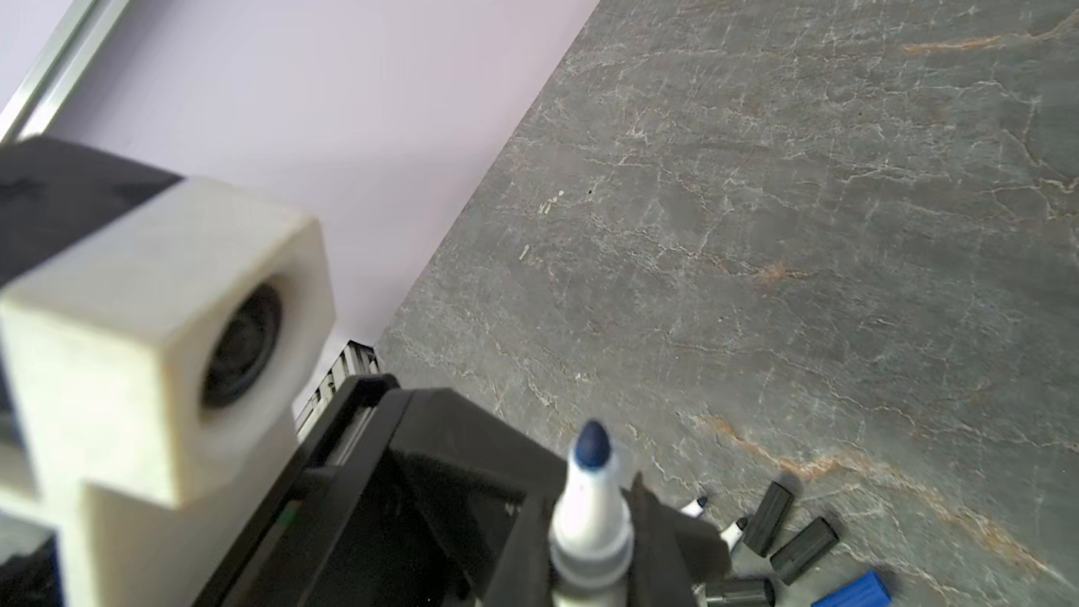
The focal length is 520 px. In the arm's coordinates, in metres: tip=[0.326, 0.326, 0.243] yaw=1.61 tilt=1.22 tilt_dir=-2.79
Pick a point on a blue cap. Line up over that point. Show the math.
Blue cap: pixel (861, 598)
Spot straight below the gripper: (901, 585)
Gap right in the image ≈ -0.016 m
Gap up in the image ≈ -0.004 m
Image right, in the arm's axes = (cos(yaw), sin(yaw)) = (cos(1.61), sin(1.61)) = (-0.039, 0.999)
Image up, in the arm's axes = (-sin(yaw), cos(yaw)) = (-0.999, -0.039)
Move = gap right × image right + gap up × image up = -0.016 × (-0.039, 0.999) + (-0.004) × (-0.999, -0.039) = (0.005, -0.016) m
Target = tip + move = (0.326, 0.326) + (0.005, -0.016) = (0.331, 0.310) m
Distance to move = √(0.005² + (-0.016)²) = 0.017 m
Lined up before moving (within 0.02 m)? 0.017 < 0.02, so yes
